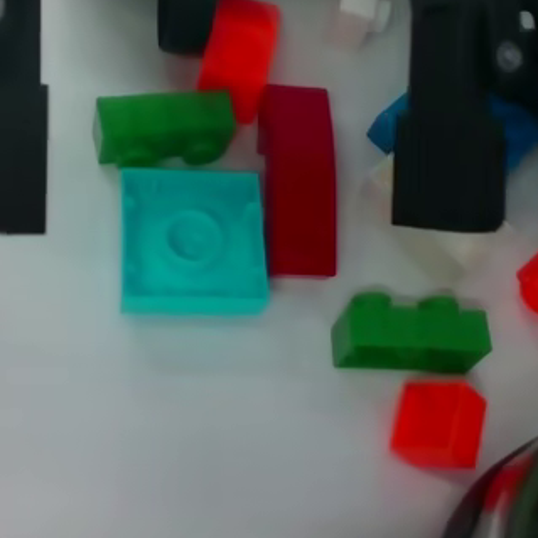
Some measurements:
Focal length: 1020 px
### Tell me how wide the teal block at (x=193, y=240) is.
3.2 cm

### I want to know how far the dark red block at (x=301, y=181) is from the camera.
23.7 cm

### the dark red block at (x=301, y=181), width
1.7 cm

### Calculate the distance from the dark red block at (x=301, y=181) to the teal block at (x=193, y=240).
3.0 cm

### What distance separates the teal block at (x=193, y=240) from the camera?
22.6 cm

